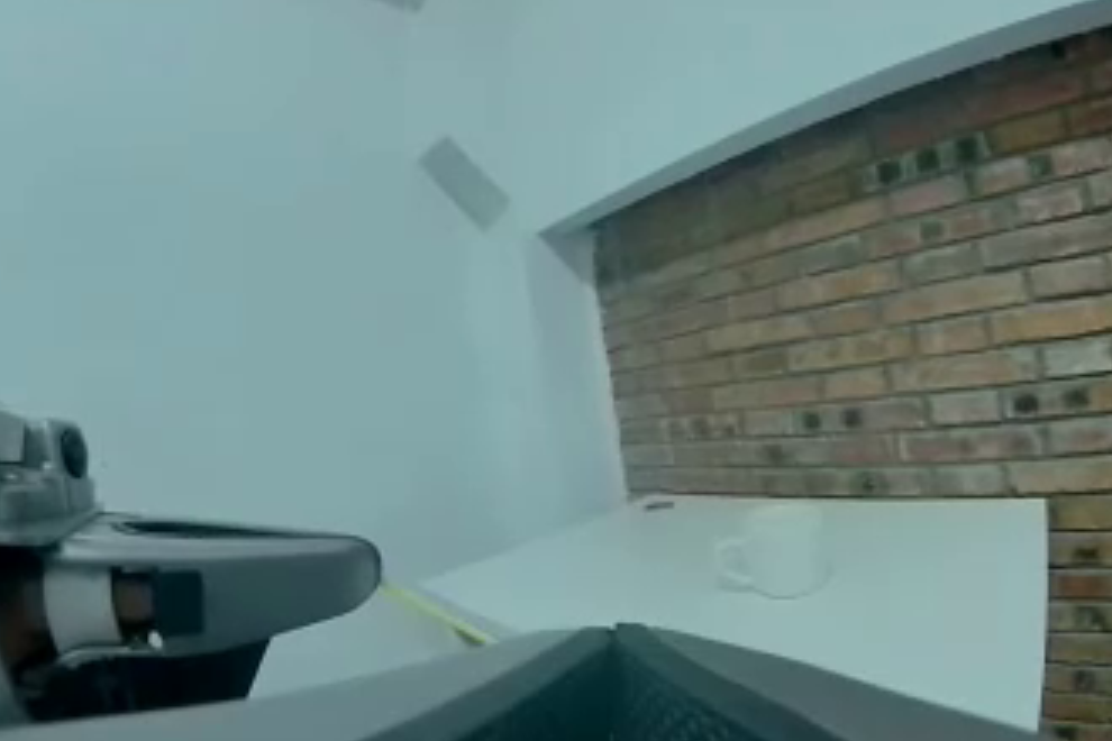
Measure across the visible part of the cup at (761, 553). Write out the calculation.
Physical size ≈ 12.8 cm
Edge pixels: (715, 558), (822, 548)
Apparent size = sqrt((822 - 715)^2 + (558 - 548)^2) = 107 px
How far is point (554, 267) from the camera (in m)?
1.216
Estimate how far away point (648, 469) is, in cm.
121.9
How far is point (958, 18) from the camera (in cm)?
54.3
